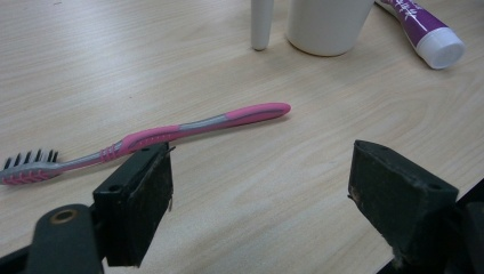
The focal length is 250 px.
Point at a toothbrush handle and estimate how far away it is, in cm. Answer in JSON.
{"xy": [251, 114], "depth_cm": 17.3}
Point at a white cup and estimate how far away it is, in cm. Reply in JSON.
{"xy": [324, 21], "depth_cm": 21.0}
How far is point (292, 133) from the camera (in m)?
0.176
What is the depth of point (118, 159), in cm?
15.7
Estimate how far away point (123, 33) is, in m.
0.253
